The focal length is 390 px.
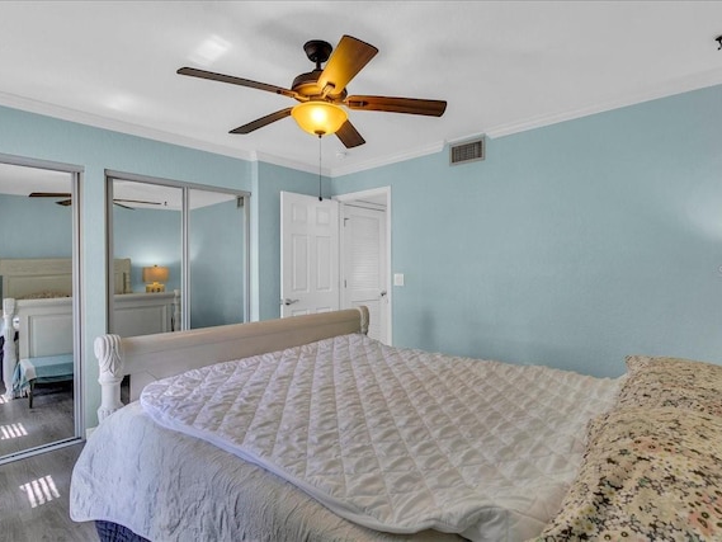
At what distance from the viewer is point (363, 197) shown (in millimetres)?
4385

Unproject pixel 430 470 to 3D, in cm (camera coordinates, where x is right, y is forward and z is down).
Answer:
(19, 107, 55)

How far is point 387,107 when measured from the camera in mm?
2045

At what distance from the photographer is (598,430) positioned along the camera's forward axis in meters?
0.89

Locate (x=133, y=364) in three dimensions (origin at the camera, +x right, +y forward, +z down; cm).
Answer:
(-108, 190, 45)

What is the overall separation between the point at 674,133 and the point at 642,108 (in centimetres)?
27

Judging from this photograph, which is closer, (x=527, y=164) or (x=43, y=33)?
(x=43, y=33)

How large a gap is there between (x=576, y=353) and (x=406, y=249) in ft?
5.83

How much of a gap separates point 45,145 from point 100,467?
2.37m

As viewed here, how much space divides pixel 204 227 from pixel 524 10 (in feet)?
10.1

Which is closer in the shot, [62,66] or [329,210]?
[62,66]

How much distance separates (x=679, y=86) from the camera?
2385 mm

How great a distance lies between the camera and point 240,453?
1.20 meters

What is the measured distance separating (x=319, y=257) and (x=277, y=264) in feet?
1.54

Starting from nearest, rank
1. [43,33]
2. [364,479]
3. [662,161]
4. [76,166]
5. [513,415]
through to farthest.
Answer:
1. [364,479]
2. [513,415]
3. [43,33]
4. [662,161]
5. [76,166]

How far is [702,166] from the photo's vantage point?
2.33m

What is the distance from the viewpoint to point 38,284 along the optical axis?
9.63 ft

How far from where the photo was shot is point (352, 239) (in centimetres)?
479

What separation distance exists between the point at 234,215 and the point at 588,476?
3805 mm

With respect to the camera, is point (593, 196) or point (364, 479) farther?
point (593, 196)

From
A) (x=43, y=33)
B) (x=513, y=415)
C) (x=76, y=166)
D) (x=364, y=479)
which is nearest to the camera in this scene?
(x=364, y=479)

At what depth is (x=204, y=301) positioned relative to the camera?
3716mm

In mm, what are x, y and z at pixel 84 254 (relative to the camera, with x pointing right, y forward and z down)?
(-2068, 3010, -124)
